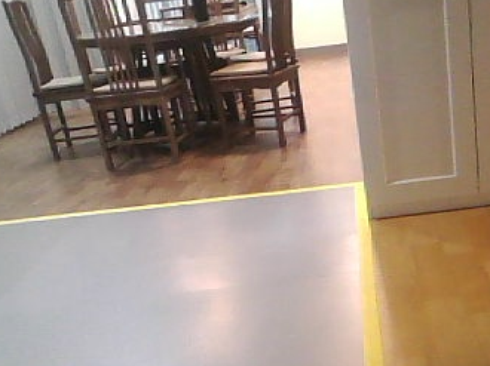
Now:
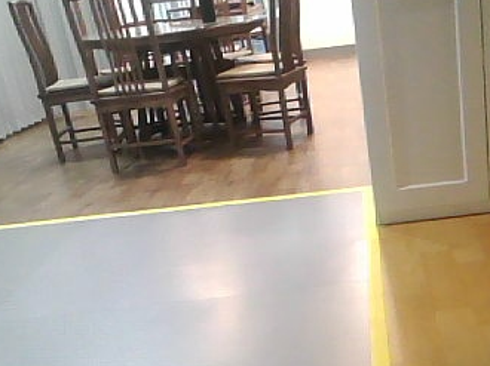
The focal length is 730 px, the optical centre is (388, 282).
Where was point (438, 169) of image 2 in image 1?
[428, 164]
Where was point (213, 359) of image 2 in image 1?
[208, 348]
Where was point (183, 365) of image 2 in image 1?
[180, 354]
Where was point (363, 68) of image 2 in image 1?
[354, 67]
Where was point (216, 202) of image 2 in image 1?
[210, 198]
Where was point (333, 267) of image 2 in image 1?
[325, 260]
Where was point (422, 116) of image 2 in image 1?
[412, 112]
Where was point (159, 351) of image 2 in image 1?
[156, 341]
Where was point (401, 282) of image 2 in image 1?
[392, 273]
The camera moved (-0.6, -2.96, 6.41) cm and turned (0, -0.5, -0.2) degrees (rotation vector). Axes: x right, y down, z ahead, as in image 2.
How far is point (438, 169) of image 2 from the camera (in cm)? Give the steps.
Same point in image 1: (428, 164)
Lens distortion: small
Without the rotation = (428, 164) rotated by (0, 0.5, 0.2) degrees = (435, 164)
Shift in y = 164 - 169 = -5 px, too small to triangulate
Estimated depth ≈ 293.4 cm
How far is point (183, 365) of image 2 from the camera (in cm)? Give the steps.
Same point in image 1: (180, 354)
Lens distortion: small
Without the rotation = (180, 354) rotated by (0, 0.5, 0.2) degrees = (187, 353)
Shift in y = 353 - 365 = -12 px
Pixels from centre = 353 - 282 = 71 px
Depth = (focal length · move down - pixels from centre · move ahead) / shift = (730 · (-2.96) - 71 · 6.41) / (-12) = (-2160.8 - 455.11) / (-12) = -2615.91 / (-12) = 218.0 cm
